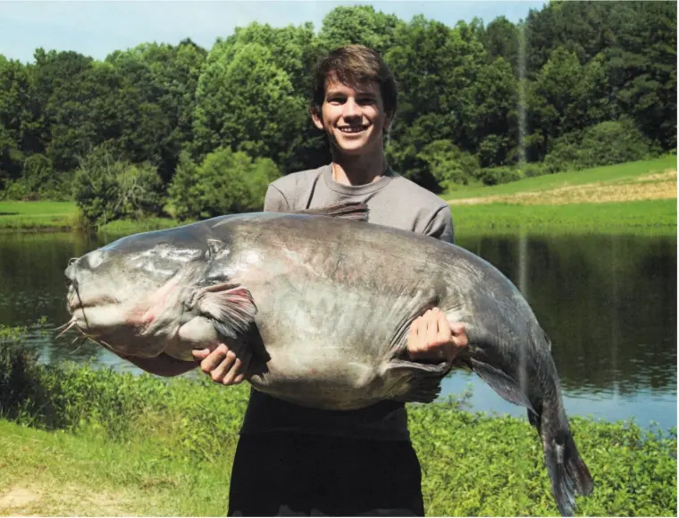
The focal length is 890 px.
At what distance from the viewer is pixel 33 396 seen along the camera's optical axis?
11109 millimetres

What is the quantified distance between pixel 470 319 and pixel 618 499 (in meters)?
5.81

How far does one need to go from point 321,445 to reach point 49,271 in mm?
30465

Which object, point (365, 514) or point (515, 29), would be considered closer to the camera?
point (365, 514)

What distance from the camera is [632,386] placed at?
16266 mm

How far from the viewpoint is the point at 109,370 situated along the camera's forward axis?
42.8 feet

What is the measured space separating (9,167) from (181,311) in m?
41.2

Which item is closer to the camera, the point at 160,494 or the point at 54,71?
the point at 160,494

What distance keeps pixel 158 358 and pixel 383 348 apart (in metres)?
0.69

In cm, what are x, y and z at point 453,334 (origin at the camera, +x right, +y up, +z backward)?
(34, -22, -265)

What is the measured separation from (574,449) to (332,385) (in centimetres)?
99

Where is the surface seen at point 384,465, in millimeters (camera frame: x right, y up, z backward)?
(142, -649, -2801)

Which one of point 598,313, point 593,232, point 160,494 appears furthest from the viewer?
point 593,232

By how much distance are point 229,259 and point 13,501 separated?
507cm

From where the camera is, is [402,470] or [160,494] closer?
[402,470]

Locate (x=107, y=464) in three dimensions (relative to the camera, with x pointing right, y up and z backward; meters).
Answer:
(-2.06, -1.83, -7.93)

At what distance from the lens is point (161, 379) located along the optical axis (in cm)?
1349

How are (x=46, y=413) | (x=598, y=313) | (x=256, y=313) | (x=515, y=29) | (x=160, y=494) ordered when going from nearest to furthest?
(x=256, y=313), (x=160, y=494), (x=46, y=413), (x=598, y=313), (x=515, y=29)

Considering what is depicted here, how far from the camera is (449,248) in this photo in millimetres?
2781

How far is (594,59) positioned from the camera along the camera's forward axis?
172 feet

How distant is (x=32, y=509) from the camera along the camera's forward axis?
22.0 feet

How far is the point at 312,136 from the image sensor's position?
54.3m

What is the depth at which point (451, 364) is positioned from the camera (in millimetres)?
2682
